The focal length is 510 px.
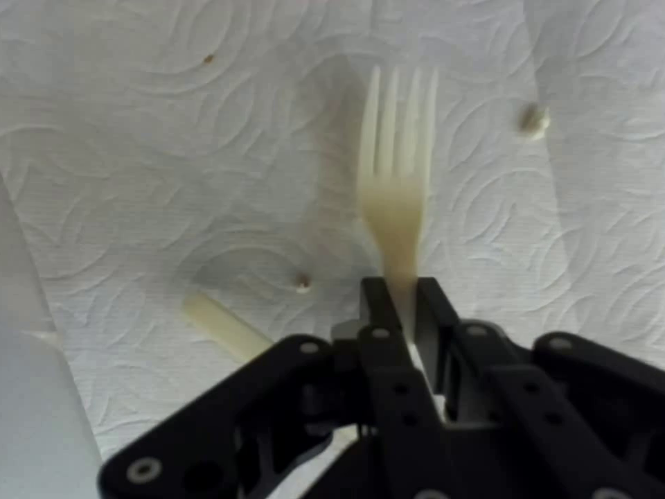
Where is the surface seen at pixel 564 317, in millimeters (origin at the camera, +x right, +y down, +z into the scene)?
(87, 25, 195)

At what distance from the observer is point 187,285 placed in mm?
167

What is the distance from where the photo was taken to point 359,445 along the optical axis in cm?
9.3

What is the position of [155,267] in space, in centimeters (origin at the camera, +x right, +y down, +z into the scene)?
(-5.8, 0.6, 16.4)

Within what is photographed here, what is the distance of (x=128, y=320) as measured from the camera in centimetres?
16.5

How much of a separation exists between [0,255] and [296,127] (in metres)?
0.102

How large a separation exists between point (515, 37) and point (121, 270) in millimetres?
154

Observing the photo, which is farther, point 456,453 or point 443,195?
point 443,195

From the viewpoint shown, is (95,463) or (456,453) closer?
(456,453)

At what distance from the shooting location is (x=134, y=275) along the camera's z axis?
163 mm

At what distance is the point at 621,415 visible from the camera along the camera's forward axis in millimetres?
110

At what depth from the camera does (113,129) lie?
15.6 cm

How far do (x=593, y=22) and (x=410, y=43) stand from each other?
0.067 meters

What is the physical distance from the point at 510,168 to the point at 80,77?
0.146 metres

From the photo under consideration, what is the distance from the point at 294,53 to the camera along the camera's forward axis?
16.4 centimetres

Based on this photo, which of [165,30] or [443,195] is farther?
[443,195]

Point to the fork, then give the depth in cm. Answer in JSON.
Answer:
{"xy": [396, 200], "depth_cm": 17.2}

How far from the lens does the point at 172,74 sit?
158 millimetres
